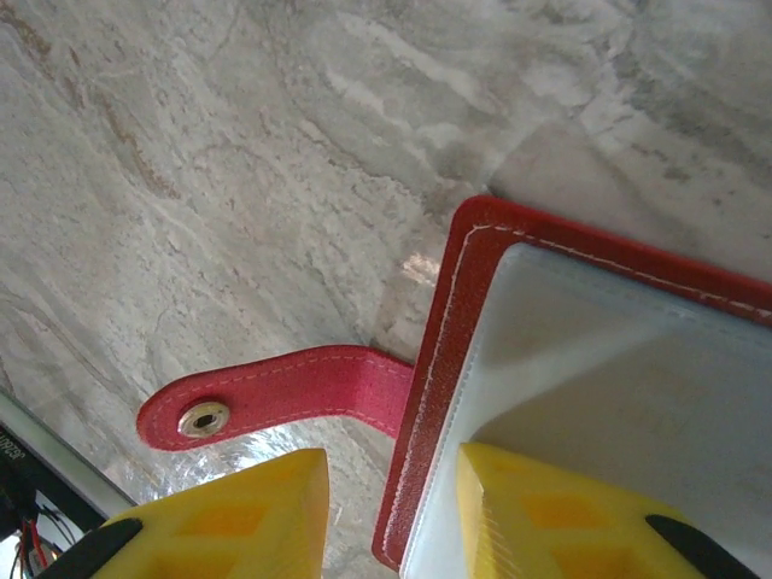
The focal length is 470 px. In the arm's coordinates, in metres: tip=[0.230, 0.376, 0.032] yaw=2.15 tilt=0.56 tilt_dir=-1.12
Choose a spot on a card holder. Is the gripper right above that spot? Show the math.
Card holder: pixel (440, 326)
Where the gripper would land: (418, 437)
Error right in the image ≈ 0.005 m
Error up in the image ≈ 0.028 m
Image right, in the arm's axes = (cos(yaw), sin(yaw)) = (cos(2.15), sin(2.15)) = (-0.547, 0.837)
Image up, in the arm's axes = (-sin(yaw), cos(yaw)) = (-0.837, -0.547)
Move = error right · image right + error up · image up = 0.005 · (-0.547, 0.837) + 0.028 · (-0.837, -0.547) = (-0.026, -0.011) m
Target = tip + move = (0.230, 0.376) + (-0.026, -0.011) = (0.204, 0.365) m
Distance to move = √((-0.026)² + (-0.011)²) = 0.028 m
Lined up (within 0.02 m)? 0.028 ≥ 0.02, so no
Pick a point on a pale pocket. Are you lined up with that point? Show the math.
Pale pocket: pixel (603, 374)
Where the gripper would land: (418, 437)
Error right in the image ≈ 0.034 m
Error up in the image ≈ 0.026 m
Image right, in the arm's axes = (cos(yaw), sin(yaw)) = (cos(2.15), sin(2.15)) = (-0.547, 0.837)
Image up, in the arm's axes = (-sin(yaw), cos(yaw)) = (-0.837, -0.547)
Move = error right · image right + error up · image up = 0.034 · (-0.547, 0.837) + 0.026 · (-0.837, -0.547) = (-0.040, 0.014) m
Target = tip + move = (0.230, 0.376) + (-0.040, 0.014) = (0.190, 0.390) m
Distance to move = √((-0.040)² + 0.014²) = 0.042 m
Lined up (within 0.02 m)? 0.042 ≥ 0.02, so no
